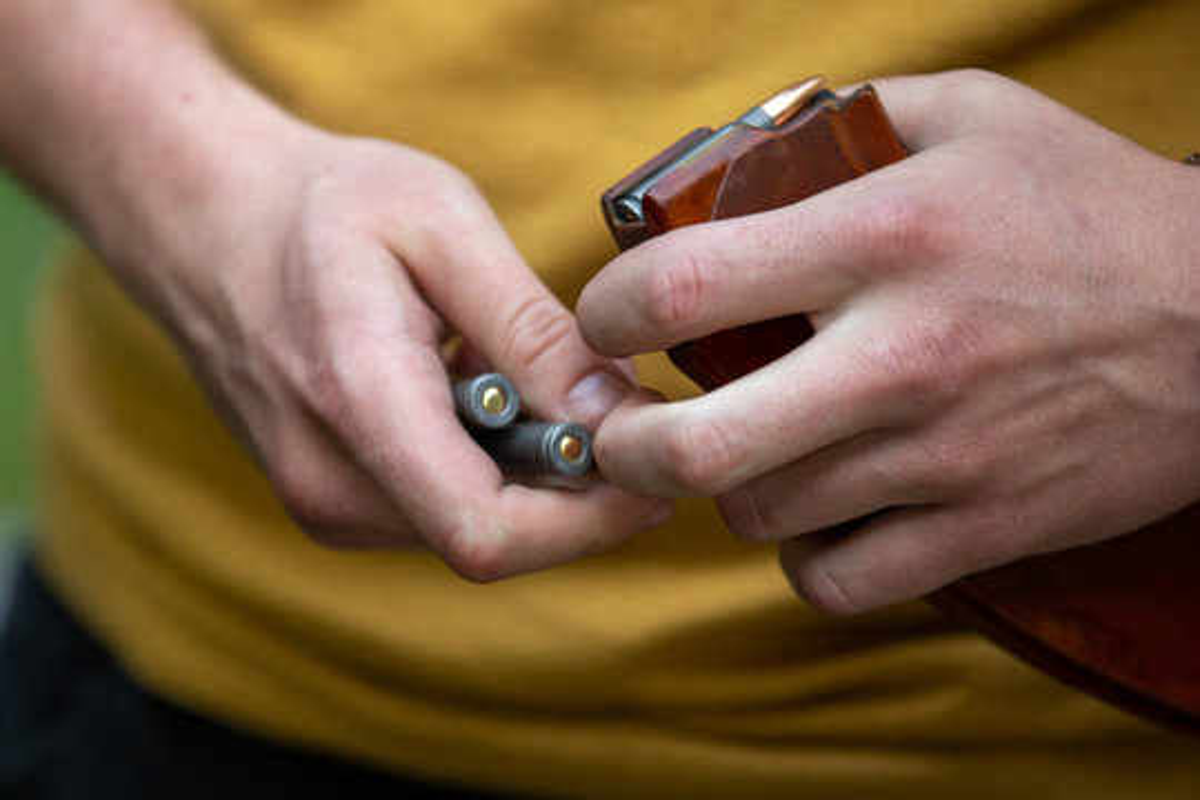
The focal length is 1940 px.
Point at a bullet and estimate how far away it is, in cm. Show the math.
Position in the image: (538, 447)
Endpoints: (476, 441), (590, 452)
Apparent size = √((590 − 476)² + (452 − 441)²) = 115 px
Real size ≈ 2.7 cm
Distance = focal length × real size ÷ apparent size = 1940 × 2.7 ÷ 115 = 45.5 cm
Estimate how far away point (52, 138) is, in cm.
57.8
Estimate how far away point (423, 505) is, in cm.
46.5
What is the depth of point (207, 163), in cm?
53.4
